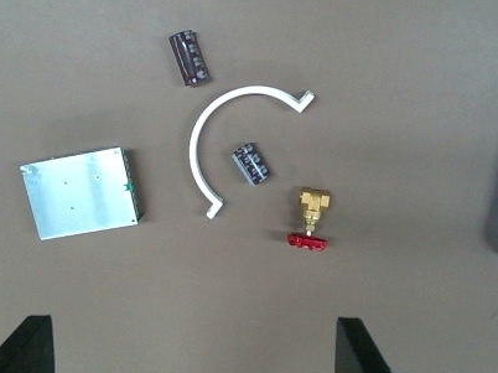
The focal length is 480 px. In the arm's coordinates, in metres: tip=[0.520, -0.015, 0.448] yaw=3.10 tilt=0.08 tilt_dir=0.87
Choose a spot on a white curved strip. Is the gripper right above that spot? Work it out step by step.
White curved strip: at (254, 89)
Spot straight below the gripper: (233, 160)
Gap right in the image ≈ 0.027 m
Gap up in the image ≈ 0.085 m
Image right, in the arm's axes = (cos(yaw), sin(yaw)) = (cos(3.10), sin(3.10)) = (-0.999, 0.042)
Image up, in the arm's axes = (-sin(yaw), cos(yaw)) = (-0.042, -0.999)
Move = gap right × image right + gap up × image up = 0.027 × (-0.999, 0.042) + 0.085 × (-0.042, -0.999) = (-0.031, -0.084) m
Target = tip + move = (0.520, -0.015) + (-0.031, -0.084) = (0.489, -0.099) m
Distance to move = √((-0.031)² + (-0.084)²) = 0.090 m
Lined up (within 0.02 m)? 0.090 ≥ 0.02, so no
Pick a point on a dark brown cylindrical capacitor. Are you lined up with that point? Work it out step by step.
Dark brown cylindrical capacitor: at (186, 48)
Spot straight below the gripper: (233, 160)
Gap right in the image ≈ -0.053 m
Gap up in the image ≈ 0.135 m
Image right, in the arm's axes = (cos(yaw), sin(yaw)) = (cos(3.10), sin(3.10)) = (-0.999, 0.042)
Image up, in the arm's axes = (-sin(yaw), cos(yaw)) = (-0.042, -0.999)
Move = gap right × image right + gap up × image up = -0.053 × (-0.999, 0.042) + 0.135 × (-0.042, -0.999) = (0.047, -0.137) m
Target = tip + move = (0.520, -0.015) + (0.047, -0.137) = (0.567, -0.152) m
Distance to move = √(0.047² + (-0.137)²) = 0.145 m
Lined up (within 0.02 m)? 0.145 ≥ 0.02, so no
